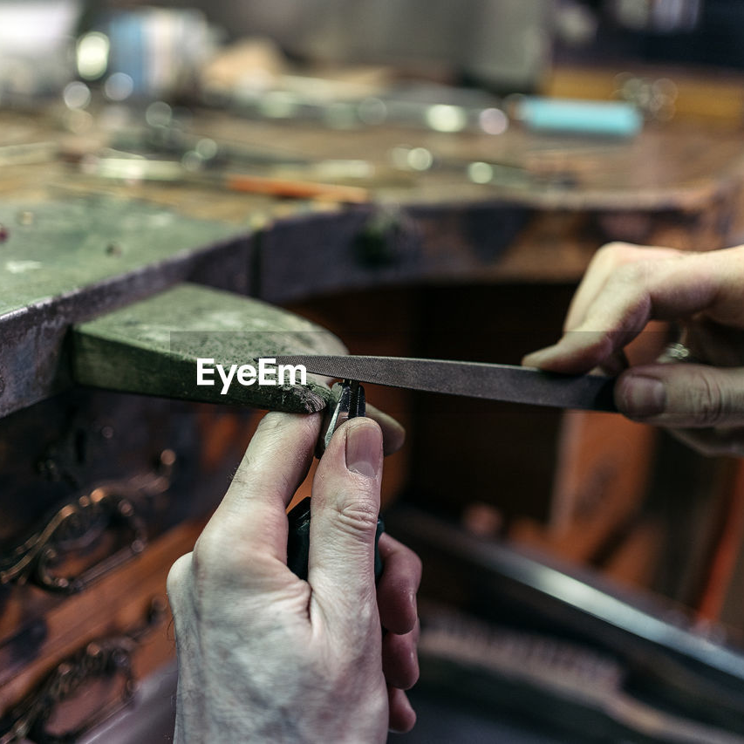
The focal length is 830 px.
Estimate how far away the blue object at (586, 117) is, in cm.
145.3
